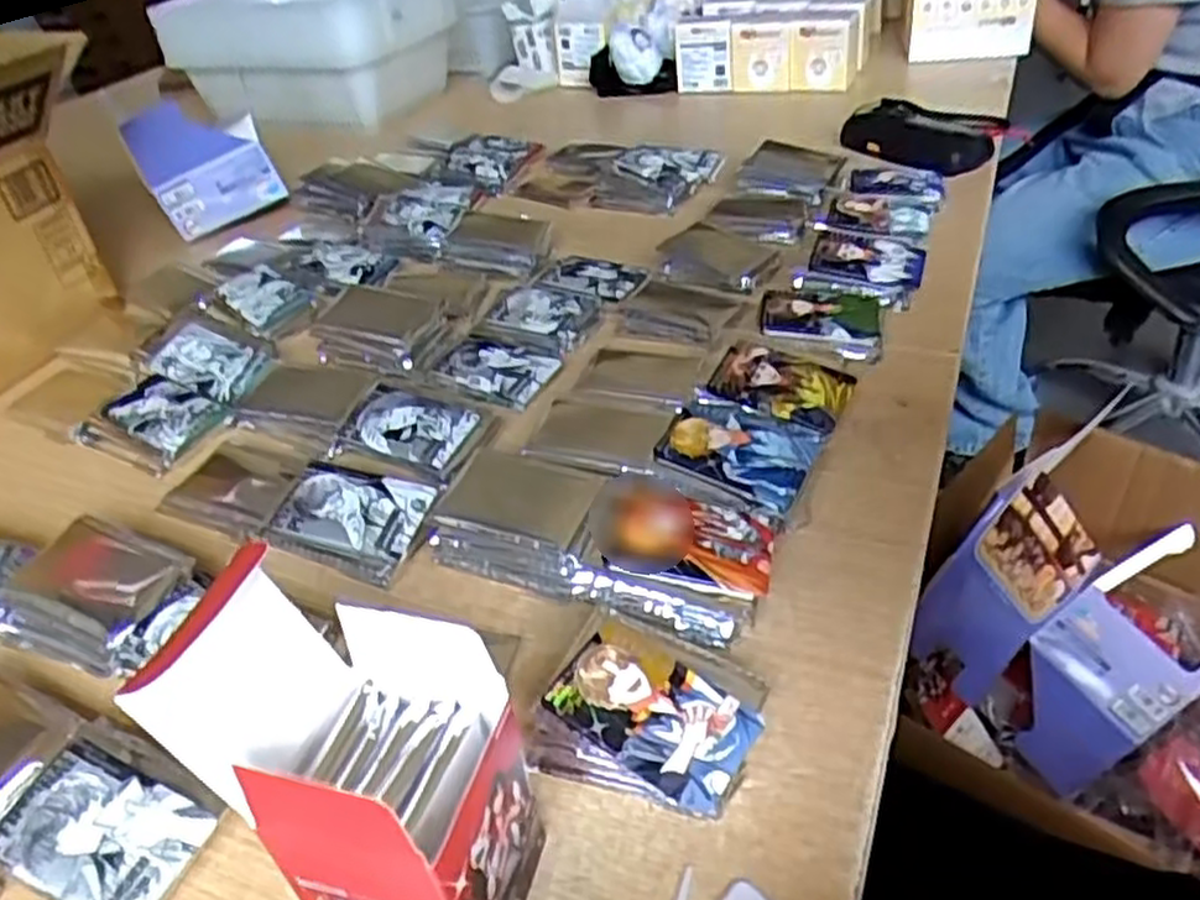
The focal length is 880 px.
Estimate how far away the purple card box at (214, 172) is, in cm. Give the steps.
Endpoints: (162, 100), (226, 227)
Real size ≈ 14.7 cm
Apparent size = √((226 - 162)² + (227 - 100)²) = 142 px
Distance from the camera = focal length × real size / apparent size = 880 × 14.7 / 142 = 91.1 cm
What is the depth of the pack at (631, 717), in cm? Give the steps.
Endpoints: (550, 684), (743, 770)
Real size ≈ 9.3 cm
Apparent size = √((743 - 550)² + (770 - 684)²) = 211 px
Distance from the camera = focal length × real size / apparent size = 880 × 9.3 / 211 = 38.8 cm
